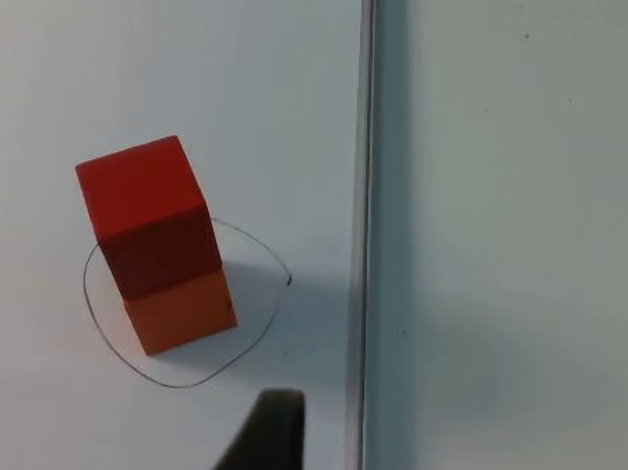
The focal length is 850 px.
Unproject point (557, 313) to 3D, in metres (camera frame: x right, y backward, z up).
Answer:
(0.127, -0.443, -0.041)

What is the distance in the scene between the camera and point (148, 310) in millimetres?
422

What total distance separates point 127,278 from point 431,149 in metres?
0.220

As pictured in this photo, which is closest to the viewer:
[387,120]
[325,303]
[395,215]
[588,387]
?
[588,387]

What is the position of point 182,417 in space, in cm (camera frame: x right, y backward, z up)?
(-6.5, -42.8, -9.1)

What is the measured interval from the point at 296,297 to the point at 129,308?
0.308 feet

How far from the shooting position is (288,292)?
46.8 cm

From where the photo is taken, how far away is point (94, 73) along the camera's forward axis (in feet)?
2.011

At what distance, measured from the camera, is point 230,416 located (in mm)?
425

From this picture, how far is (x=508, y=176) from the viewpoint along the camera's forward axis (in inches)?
20.02

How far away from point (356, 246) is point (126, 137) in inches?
7.19

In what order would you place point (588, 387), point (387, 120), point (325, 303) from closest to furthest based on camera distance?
point (588, 387) → point (325, 303) → point (387, 120)

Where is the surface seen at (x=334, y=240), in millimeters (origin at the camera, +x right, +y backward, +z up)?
(12, -488, -3)

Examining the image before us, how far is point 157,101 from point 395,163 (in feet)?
0.574

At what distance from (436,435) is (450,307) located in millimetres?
75

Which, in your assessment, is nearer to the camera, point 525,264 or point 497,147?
point 525,264

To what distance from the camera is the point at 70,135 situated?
22.50 inches

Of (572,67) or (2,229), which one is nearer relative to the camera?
(2,229)

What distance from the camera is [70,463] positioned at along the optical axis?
0.419m

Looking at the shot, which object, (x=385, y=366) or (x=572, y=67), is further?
(x=572, y=67)

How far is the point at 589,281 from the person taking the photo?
454mm

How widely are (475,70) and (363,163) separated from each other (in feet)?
0.377

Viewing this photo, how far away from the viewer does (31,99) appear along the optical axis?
0.601 metres
